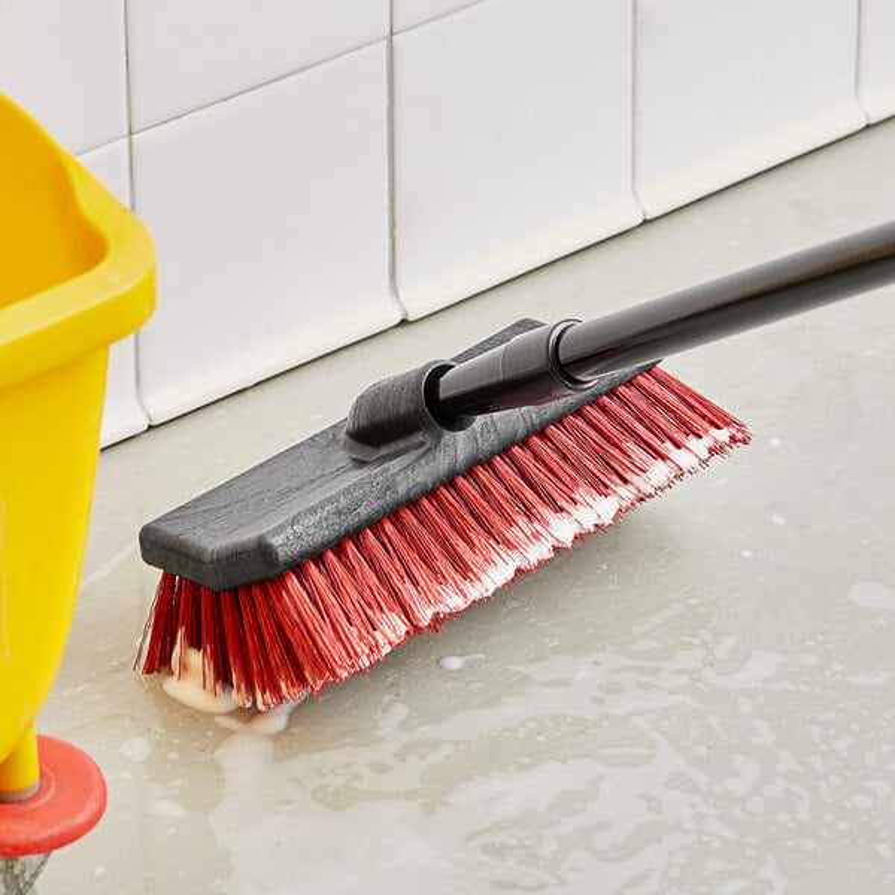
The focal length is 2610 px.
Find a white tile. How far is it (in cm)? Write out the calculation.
Position in the image: (264, 231)
Edge pixels: (178, 413), (354, 52)
Span in pixels = sqrt((354 - 178)**2 + (413 - 52)**2) = 402 px
True span ~ 19.3 cm
Distance from the camera = focal length * true span / span in pixels = 2610 * 19.3 / 402 = 125.3 cm
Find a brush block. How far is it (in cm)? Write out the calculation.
Position in the image: (333, 490)
Edge pixels: (149, 561), (651, 364)
Span in pixels = sqrt((651 - 149)**2 + (561 - 364)**2) = 539 px
True span ~ 21.7 cm
Distance from the camera = focal length * true span / span in pixels = 2610 * 21.7 / 539 = 105.1 cm
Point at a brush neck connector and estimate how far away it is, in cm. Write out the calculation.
Position in the image: (458, 393)
Edge pixels: (345, 437), (575, 321)
Span in pixels = sqrt((575 - 345)**2 + (437 - 321)**2) = 258 px
True span ~ 10.2 cm
Distance from the camera = focal length * true span / span in pixels = 2610 * 10.2 / 258 = 103.2 cm
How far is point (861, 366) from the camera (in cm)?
126.4
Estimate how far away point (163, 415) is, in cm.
125.4
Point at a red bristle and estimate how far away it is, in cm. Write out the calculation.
Position in the image: (442, 548)
Edge pixels: (146, 669), (719, 409)
Span in pixels = sqrt((719 - 146)**2 + (669 - 409)**2) = 629 px
True span ~ 25.8 cm
Distance from the camera = focal length * true span / span in pixels = 2610 * 25.8 / 629 = 107.1 cm
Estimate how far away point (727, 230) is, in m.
1.41
